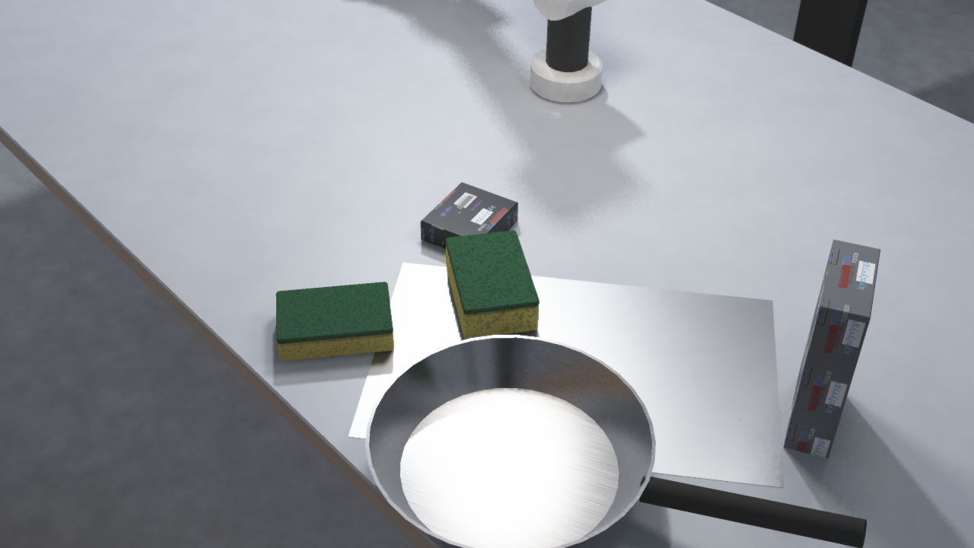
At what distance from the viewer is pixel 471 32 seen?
1.57 meters

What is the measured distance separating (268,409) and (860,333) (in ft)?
5.16

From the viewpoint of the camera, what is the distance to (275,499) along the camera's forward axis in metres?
2.12

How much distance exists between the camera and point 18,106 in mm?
1426

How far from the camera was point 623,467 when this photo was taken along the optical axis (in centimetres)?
98.6

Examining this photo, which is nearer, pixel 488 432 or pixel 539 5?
pixel 488 432

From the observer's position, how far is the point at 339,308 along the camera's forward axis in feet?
3.63

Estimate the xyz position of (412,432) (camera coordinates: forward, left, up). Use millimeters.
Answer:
(1022, 65, -139)

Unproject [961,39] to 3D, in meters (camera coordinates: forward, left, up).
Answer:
(3.441, -1.399, 0.692)

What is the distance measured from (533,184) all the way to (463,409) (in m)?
0.36

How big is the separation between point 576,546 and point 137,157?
0.73 metres

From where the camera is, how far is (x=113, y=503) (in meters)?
2.11

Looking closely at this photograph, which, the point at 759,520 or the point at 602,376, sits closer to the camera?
the point at 759,520

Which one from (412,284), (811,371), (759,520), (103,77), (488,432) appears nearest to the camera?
(759,520)

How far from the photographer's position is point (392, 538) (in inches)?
81.12

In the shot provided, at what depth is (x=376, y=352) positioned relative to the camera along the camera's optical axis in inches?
43.35

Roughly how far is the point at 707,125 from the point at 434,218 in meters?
0.39
